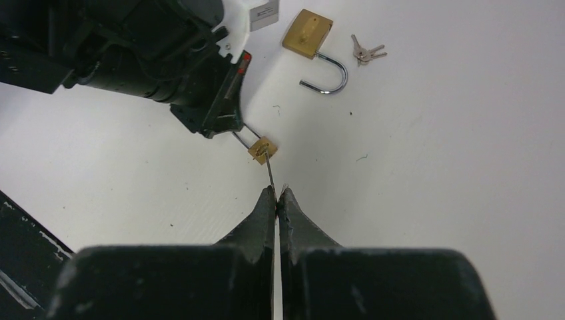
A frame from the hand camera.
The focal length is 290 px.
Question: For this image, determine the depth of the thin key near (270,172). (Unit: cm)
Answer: Somewhere near 37.8 centimetres.

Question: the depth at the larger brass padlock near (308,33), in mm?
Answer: 415 millimetres.

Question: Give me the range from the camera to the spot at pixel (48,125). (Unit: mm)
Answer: 412 millimetres or so.

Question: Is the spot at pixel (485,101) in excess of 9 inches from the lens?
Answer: yes

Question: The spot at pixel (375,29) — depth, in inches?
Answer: Approximately 16.9 inches.

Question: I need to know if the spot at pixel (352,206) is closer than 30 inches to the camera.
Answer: yes

